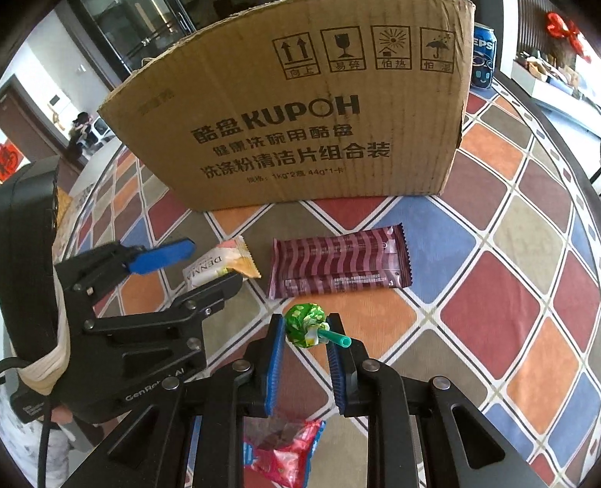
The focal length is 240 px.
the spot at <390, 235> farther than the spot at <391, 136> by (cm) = 3.5
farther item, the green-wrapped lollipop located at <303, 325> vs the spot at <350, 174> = spot at <350, 174>
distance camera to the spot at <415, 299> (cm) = 13.5
